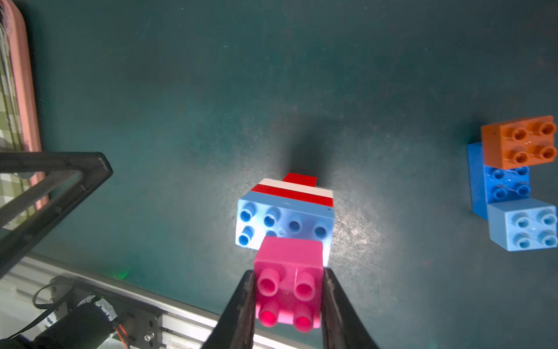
Q1. If a sideways scanning beam hits the pink brick located at (288, 260) after the blue brick located at (504, 184), is it travelling toward the left or right?
A1. left

Q2. Between saying the blue brick located at (504, 184) is on the photo's right and saying it is on the photo's left, which is accurate, the first or the second?
A2. the first

Q3. Which direction should the pink brick located at (288, 260) be pushed, away from the camera or toward the camera, so it ends up the same distance from the lens as the blue brick located at (504, 184)?
A3. away from the camera

Q4. A robot must accept the correct claim about distance to the camera. Which does it accept: the blue brick located at (504, 184) is nearer or the pink brick located at (288, 260) is nearer?
A4. the pink brick is nearer

